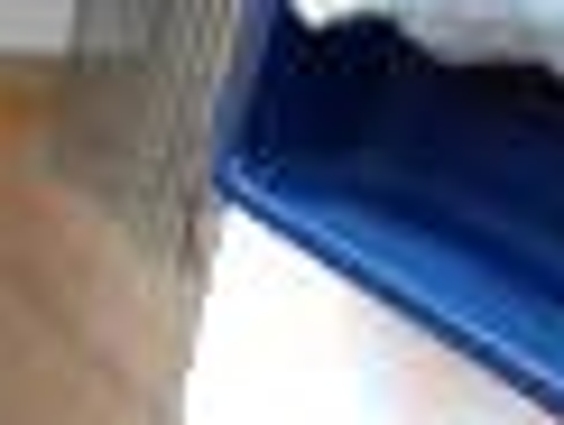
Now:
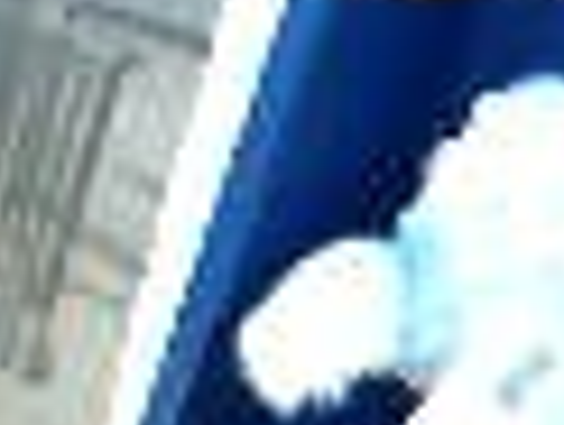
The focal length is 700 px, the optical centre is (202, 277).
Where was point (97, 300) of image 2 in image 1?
hidden
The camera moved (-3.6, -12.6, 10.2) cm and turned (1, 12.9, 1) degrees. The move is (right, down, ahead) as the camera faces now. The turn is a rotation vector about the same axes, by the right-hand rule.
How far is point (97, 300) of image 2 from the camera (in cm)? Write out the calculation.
In image 1: hidden, so can't triangulate
Estimated depth ≈ 141.5 cm
